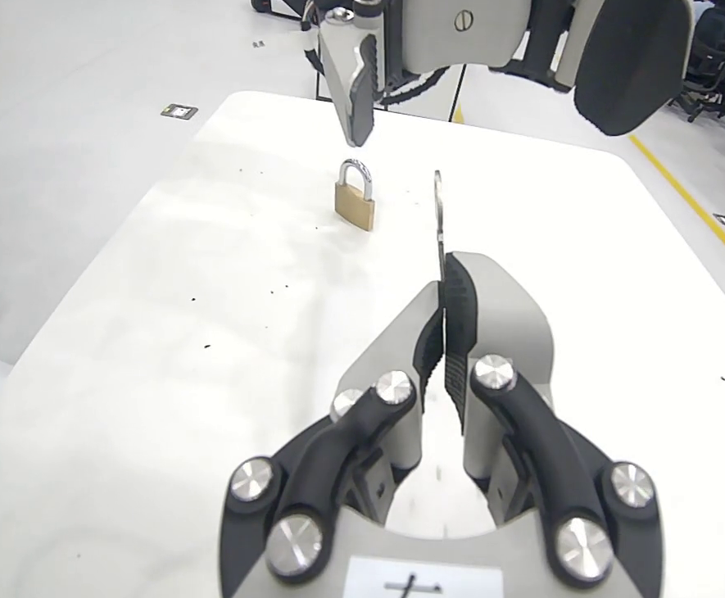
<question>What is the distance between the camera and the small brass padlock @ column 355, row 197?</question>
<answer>35.7 cm</answer>
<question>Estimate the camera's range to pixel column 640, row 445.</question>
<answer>24.4 cm</answer>
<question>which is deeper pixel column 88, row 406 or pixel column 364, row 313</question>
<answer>pixel column 364, row 313</answer>
